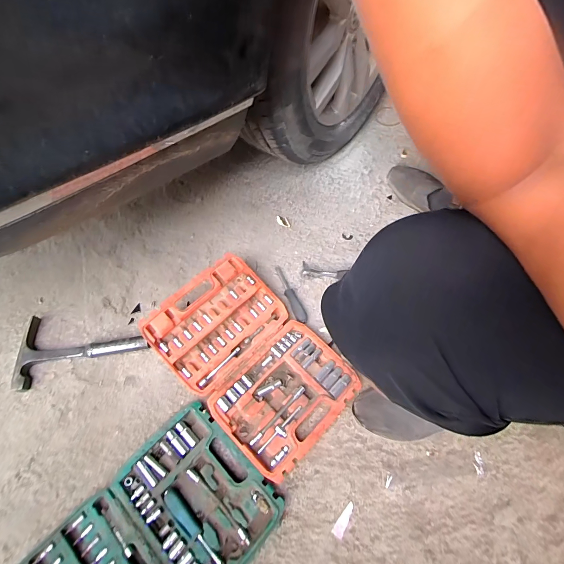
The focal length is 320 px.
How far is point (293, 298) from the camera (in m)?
0.716
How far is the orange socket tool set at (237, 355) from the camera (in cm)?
64.2
